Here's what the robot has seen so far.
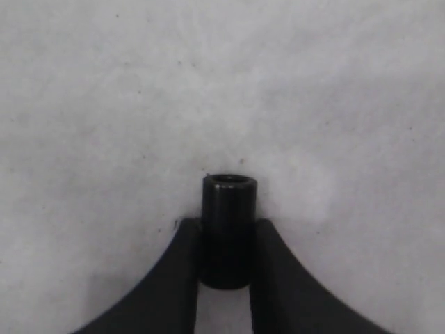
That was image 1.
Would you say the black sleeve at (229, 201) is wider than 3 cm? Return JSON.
{"answer": false}
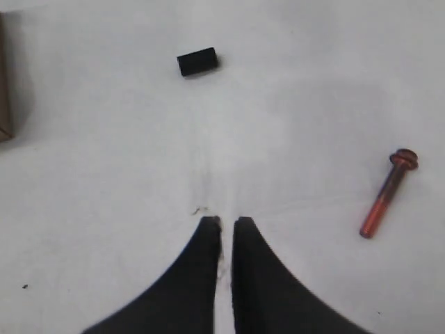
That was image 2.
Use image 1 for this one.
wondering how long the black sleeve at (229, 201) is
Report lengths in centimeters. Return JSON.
{"answer_cm": 3.7}
